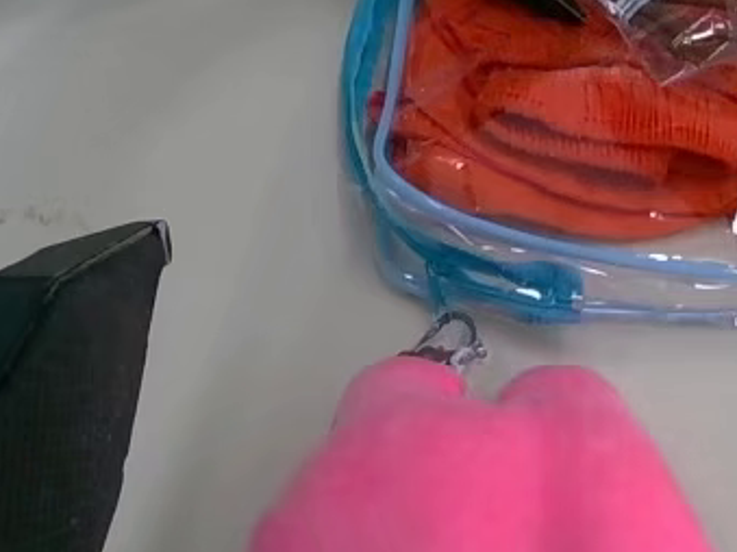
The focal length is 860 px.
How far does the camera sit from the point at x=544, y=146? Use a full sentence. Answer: Looking through the camera, the point at x=544, y=146 is about 0.270 m away.
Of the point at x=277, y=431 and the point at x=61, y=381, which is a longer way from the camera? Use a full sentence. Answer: Of the point at x=277, y=431 and the point at x=61, y=381, the one farther from the camera is the point at x=277, y=431.
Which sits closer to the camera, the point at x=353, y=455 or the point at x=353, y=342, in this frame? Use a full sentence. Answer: Of the point at x=353, y=455 and the point at x=353, y=342, the lower depth value goes to the point at x=353, y=455.
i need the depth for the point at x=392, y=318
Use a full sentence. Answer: Relative to the camera, the point at x=392, y=318 sits at a depth of 0.269 m.
